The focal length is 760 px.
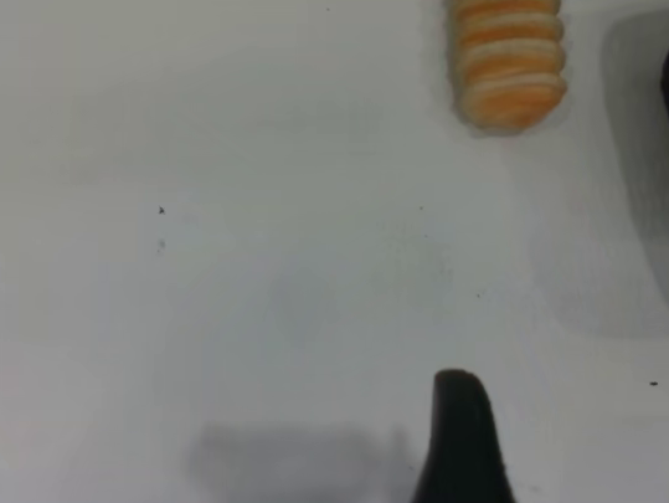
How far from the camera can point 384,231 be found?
0.446m

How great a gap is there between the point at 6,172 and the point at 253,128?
0.147m

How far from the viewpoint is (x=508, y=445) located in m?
0.417

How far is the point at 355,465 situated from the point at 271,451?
0.047 metres

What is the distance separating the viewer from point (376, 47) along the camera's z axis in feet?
1.556

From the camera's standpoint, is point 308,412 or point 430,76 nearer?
point 308,412

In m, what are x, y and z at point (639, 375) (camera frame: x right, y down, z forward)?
(0.171, 0.070, 0.426)

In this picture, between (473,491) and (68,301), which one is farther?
(68,301)

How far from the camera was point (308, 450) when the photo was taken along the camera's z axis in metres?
0.417

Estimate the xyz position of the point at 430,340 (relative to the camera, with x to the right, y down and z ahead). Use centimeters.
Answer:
(5.4, 5.1, 43.1)

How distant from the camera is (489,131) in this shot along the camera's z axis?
46.2 centimetres

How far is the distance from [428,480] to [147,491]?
0.351 metres

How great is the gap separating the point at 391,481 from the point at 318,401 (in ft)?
0.190

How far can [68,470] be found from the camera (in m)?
0.415

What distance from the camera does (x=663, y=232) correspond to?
44.5cm

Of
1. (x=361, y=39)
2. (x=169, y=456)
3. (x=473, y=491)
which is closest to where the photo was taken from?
(x=473, y=491)

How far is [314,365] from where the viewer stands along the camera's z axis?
1.402 feet

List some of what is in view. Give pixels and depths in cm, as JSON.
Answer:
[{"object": "bread", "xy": [509, 37], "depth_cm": 43.1}]
